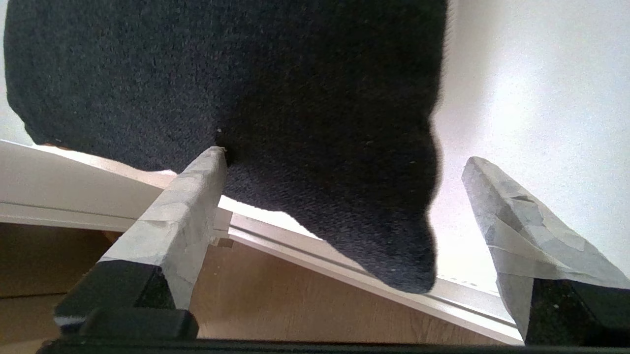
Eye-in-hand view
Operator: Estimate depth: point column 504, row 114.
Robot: approximately 167 mm
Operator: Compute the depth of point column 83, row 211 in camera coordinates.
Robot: approximately 562 mm
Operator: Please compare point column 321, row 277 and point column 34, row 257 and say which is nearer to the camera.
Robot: point column 321, row 277
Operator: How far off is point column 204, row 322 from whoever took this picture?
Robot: approximately 956 mm
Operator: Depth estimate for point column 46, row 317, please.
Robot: approximately 719 mm
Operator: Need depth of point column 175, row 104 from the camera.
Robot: approximately 171 mm
